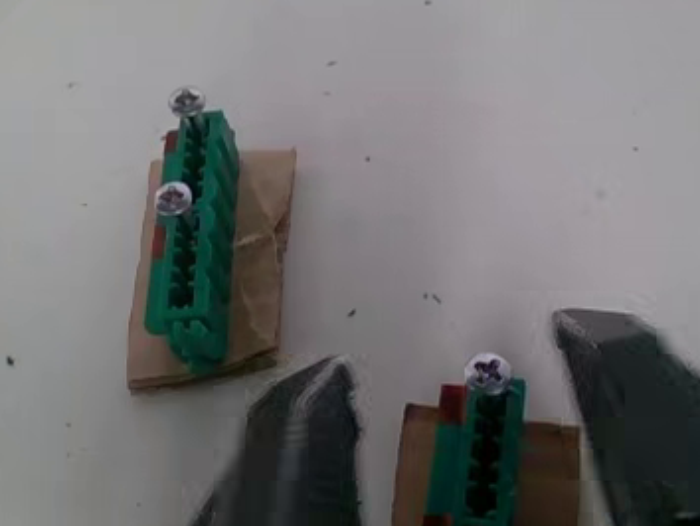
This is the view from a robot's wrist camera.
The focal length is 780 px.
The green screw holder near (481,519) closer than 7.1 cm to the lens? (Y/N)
N
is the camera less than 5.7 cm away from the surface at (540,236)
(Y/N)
N
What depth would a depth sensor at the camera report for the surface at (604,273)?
13.3 cm
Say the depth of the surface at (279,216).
14.0 cm
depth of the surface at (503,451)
10.6 cm
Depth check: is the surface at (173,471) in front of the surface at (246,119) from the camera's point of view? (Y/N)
Y
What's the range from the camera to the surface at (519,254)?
13.6 cm
